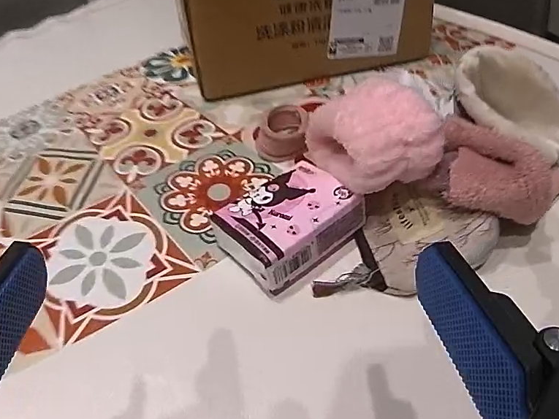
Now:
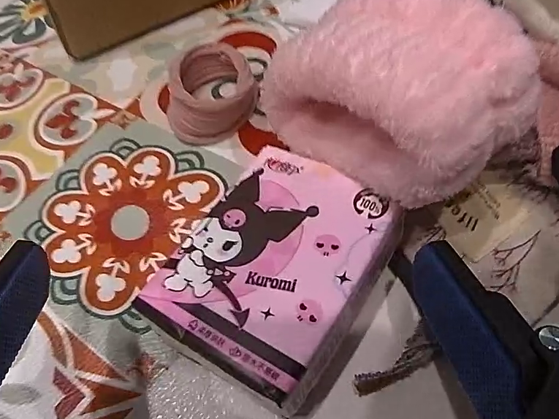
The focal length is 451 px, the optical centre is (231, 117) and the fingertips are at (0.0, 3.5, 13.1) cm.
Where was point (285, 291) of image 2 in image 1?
[285, 219]
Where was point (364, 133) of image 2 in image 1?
[345, 155]
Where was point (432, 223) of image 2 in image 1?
[385, 219]
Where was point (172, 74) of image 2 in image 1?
[264, 118]
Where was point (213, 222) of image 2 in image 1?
[262, 188]
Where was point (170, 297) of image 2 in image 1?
[230, 214]
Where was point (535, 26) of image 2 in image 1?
[477, 115]
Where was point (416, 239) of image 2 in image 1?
[375, 226]
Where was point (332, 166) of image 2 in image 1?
[330, 174]
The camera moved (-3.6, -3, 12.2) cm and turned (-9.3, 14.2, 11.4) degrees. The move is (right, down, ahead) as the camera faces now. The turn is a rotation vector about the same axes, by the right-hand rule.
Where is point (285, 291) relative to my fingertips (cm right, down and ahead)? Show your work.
Match in image 1: (285, 219)
Lens distortion: small
Corrected for the turn = (285, 219) rotated by (9.3, -14.2, -11.4) degrees = (185, 143)
Disparity in y = 143 − 291 = -148 px
Pixels from centre = 143 − 117 = 26 px
Depth = (focal length × move down − pixels from centre × move ahead) / disparity = (451 × (-3) − 26 × 12.2) / (-148) = (-1353 − 317.2) / (-148) = -1670.2 / (-148) = 11.3 cm
Right of the camera ≈ 1.5 cm
Down from the camera ≈ 4.6 cm
From the fingertips = (right, down, depth) − fingertips = (1.5, 4.6, 11.3) − (0.0, 3.5, 13.1) = (1.5, 1.1, -1.8) cm
Is that point where the fingertips would close? yes
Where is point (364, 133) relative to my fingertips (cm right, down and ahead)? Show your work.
Match in image 1: (345, 155)
Lens distortion: small
Corrected for the turn = (345, 155) rotated by (9.3, -14.2, -11.4) degrees = (229, 70)
Disparity in x = 229 − 364 = -135 px
Pixels from centre = 229 − 231 = -2 px
Depth = (focal length × move right − pixels from centre × move ahead) / disparity = (451 × (-3.6) − (-2) × 12.2) / (-135) = (-1623.6 − (-24.4)) / (-135) = -1599.2 / (-135) = 11.8 cm
Right of the camera = (x − centre x) × depth / focal length = (364 − 231) × 11.8 / 451 = 3.5 cm
Down from the camera = (y − centre y) × depth / focal length = (133 − 117) × 11.8 / 451 = 0.4 cm
From the fingertips = (right, down, depth) − fingertips = (3.5, 0.4, 11.8) − (0.0, 3.5, 13.1) = (3.5, -3.1, -1.3) cm
Is that point where the fingertips would close? no
